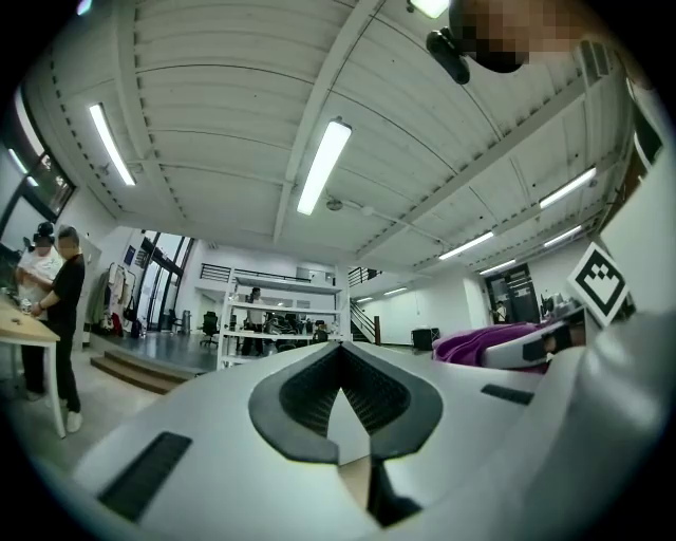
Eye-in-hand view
### From this vantage point, how far off is point (471,204)? Answer in m.
2.11

### Where along the depth axis is point (255,127), counting from the camera? Answer in m.
1.18

### Between point (372,124) and point (278,199), which is nearer the lens?
point (372,124)

### quick q: point (436,154) under 0.8m from the cam? Yes or no?
no

### How far back from the lens is point (390,192)? Answer in m.
2.09

### Point (407,243): more than 4.3m from the lens or not? Yes or no?
no

